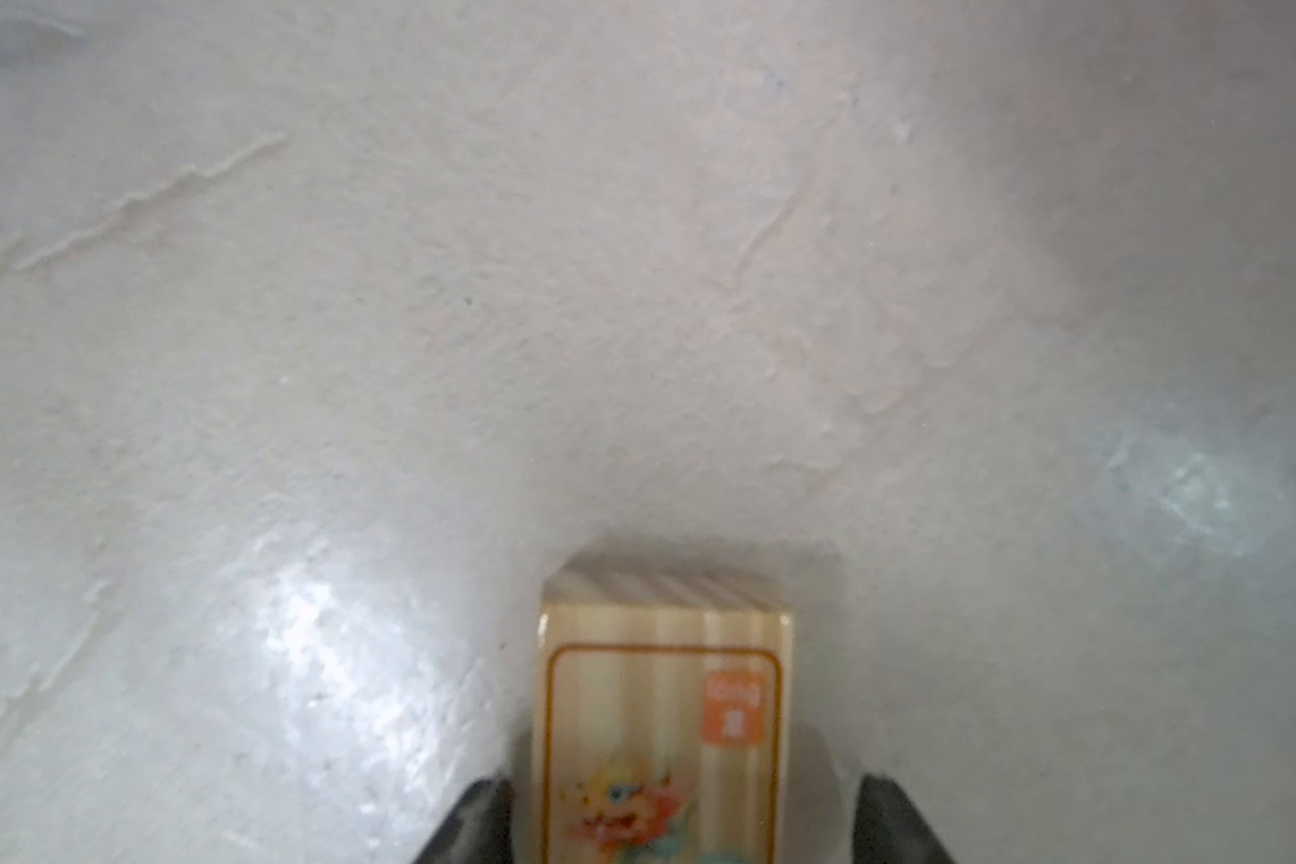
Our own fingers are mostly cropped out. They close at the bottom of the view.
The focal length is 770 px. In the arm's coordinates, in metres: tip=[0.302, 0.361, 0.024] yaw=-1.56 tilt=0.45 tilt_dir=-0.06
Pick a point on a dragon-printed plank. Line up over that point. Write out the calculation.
Dragon-printed plank: at (664, 825)
Spot straight below the gripper: (675, 837)
Error right in the image ≈ -0.002 m
Error up in the image ≈ 0.007 m
Image right, in the arm's axes = (cos(yaw), sin(yaw)) = (cos(-1.56), sin(-1.56)) = (0.011, -1.000)
Image up, in the arm's axes = (-sin(yaw), cos(yaw)) = (1.000, 0.011)
Move = error right * image right + error up * image up = -0.002 * (0.011, -1.000) + 0.007 * (1.000, 0.011) = (0.007, 0.002) m
Goal = tip + move = (0.302, 0.361) + (0.007, 0.002) = (0.309, 0.363) m
Length of the move = sqrt(0.007^2 + 0.002^2) = 0.007 m
Lined up to begin with (within 0.02 m)? 0.007 < 0.02, so yes
